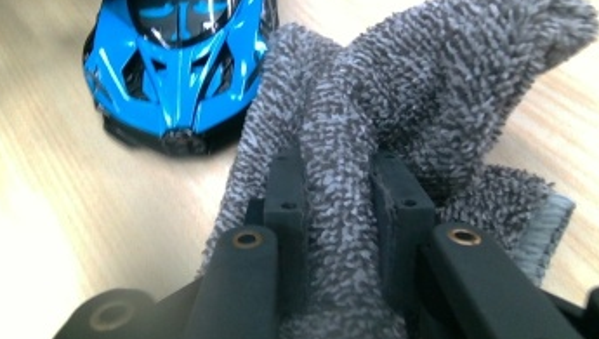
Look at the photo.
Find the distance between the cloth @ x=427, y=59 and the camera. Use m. 0.084 metres.
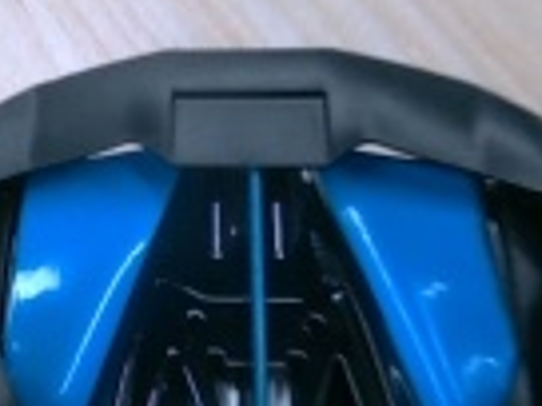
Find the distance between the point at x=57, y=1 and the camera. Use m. 0.140 metres.
